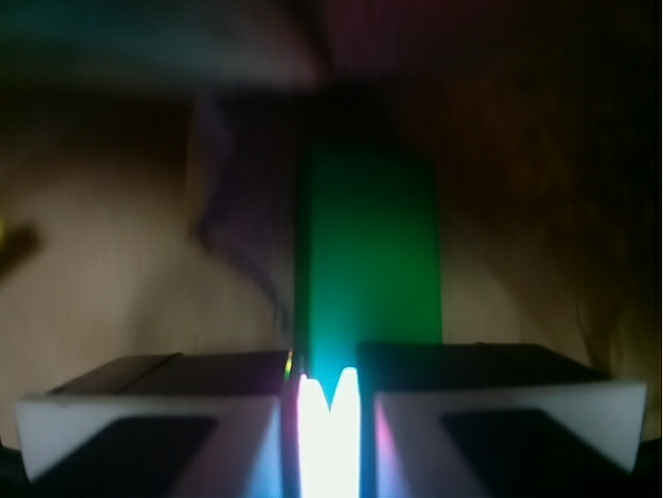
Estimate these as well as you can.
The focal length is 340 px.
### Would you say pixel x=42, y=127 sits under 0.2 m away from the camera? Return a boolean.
True

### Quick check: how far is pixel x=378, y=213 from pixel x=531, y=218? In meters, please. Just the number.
0.053

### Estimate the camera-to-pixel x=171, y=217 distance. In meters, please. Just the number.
0.081

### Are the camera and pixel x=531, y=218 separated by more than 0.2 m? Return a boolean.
False

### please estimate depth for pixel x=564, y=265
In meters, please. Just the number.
0.096

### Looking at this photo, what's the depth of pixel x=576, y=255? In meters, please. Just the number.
0.098

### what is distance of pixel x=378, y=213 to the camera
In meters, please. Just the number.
0.076

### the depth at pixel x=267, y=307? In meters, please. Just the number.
0.081

